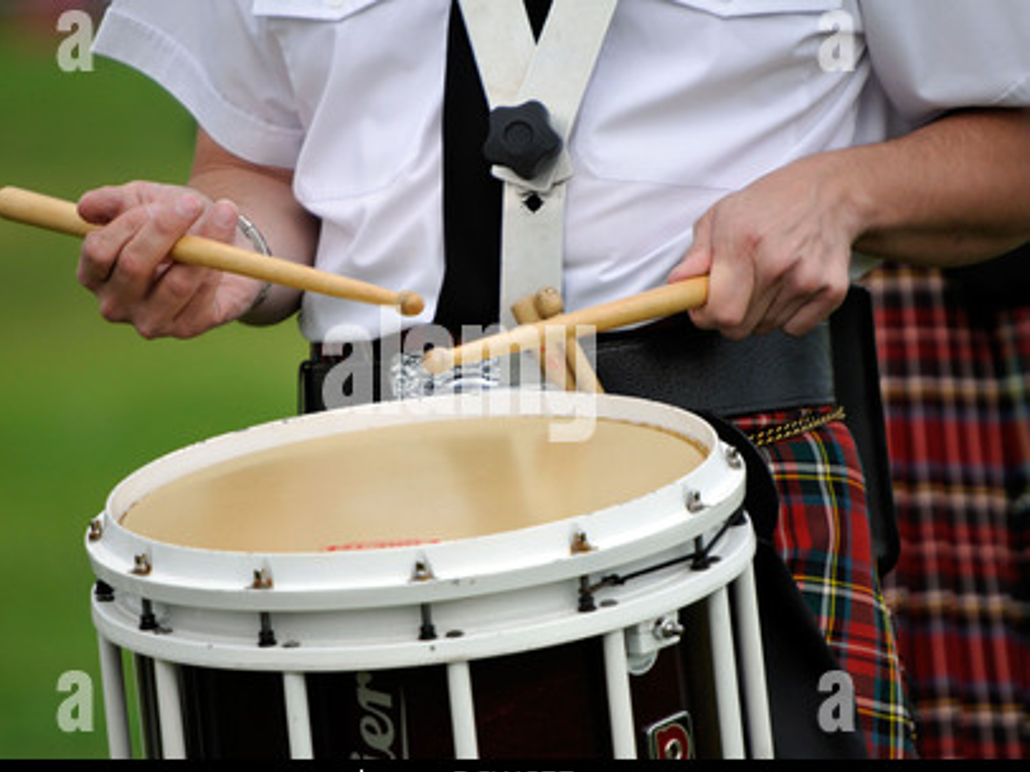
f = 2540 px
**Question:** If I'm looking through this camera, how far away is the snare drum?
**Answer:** 137 centimeters

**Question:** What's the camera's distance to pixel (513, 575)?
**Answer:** 137 centimeters

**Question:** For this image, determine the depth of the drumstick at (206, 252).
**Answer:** 168 centimeters

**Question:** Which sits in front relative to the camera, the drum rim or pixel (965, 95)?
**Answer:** The drum rim

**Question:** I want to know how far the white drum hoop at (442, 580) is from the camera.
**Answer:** 137 centimeters

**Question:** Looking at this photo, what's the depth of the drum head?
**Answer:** 156 centimeters

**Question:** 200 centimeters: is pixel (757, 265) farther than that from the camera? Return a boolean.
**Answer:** False

